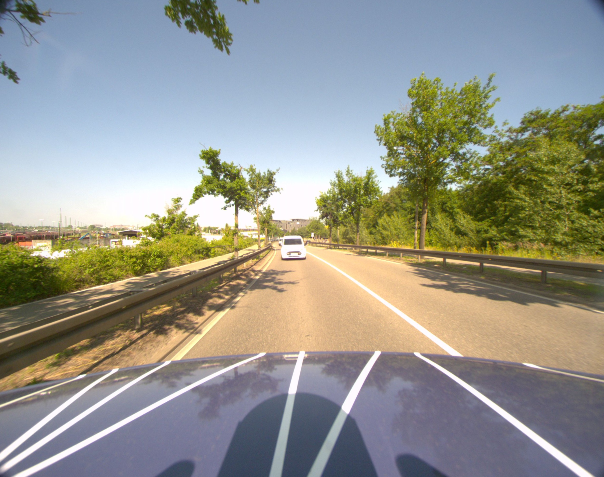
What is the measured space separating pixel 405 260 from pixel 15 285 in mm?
16044

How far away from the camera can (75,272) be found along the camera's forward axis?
21.7 ft

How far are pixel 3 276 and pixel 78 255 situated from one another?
12.1 ft

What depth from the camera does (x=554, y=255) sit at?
12.7 metres

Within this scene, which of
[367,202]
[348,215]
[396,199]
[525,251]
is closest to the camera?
[525,251]

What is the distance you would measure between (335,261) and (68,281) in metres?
13.1

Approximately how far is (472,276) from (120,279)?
1290 cm

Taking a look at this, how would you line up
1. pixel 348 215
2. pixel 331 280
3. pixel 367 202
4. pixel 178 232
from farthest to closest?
pixel 348 215
pixel 367 202
pixel 178 232
pixel 331 280

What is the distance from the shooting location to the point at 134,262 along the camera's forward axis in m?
8.68

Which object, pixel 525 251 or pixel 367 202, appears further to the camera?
pixel 367 202

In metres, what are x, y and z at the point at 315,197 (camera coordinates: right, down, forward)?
(2.19, -6.60, 36.62)

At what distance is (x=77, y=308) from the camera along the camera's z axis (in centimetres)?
520

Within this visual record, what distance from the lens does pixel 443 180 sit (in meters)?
11.7

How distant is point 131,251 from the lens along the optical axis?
29.9 ft

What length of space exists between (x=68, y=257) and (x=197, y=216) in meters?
12.8

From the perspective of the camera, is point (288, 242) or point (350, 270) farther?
point (288, 242)

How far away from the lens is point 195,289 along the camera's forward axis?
4972 mm

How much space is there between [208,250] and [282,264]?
6.67 m

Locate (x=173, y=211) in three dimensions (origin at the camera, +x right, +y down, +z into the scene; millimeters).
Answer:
(-10466, -2139, 18200)

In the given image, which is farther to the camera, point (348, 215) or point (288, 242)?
point (348, 215)

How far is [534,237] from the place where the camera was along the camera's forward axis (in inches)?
516

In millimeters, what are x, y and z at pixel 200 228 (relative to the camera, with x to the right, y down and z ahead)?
(-8812, -900, 19428)

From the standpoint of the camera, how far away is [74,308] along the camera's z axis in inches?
204
